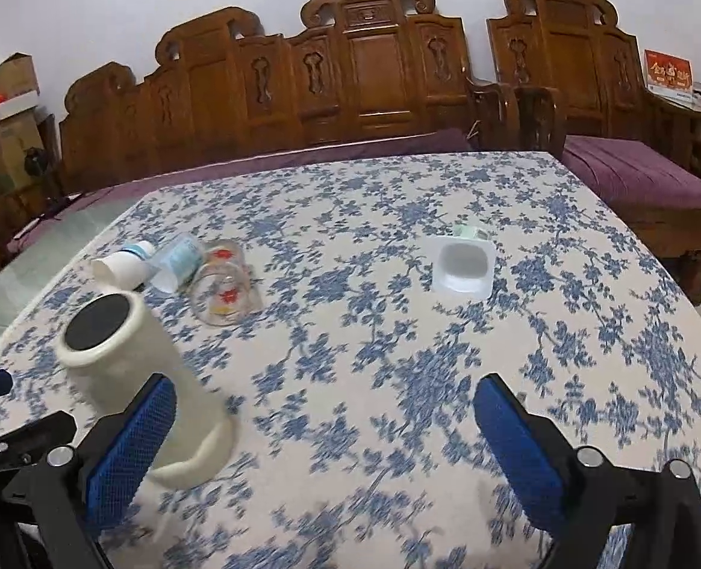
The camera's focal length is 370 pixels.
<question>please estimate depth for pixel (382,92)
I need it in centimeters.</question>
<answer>125.8 cm</answer>
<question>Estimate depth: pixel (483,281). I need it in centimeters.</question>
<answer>35.3 cm</answer>
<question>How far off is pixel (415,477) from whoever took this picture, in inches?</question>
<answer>8.7 in</answer>
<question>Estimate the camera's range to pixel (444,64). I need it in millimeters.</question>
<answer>1176 mm</answer>
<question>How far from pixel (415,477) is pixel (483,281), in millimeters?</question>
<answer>205 mm</answer>
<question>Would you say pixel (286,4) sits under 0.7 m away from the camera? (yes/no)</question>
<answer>No</answer>
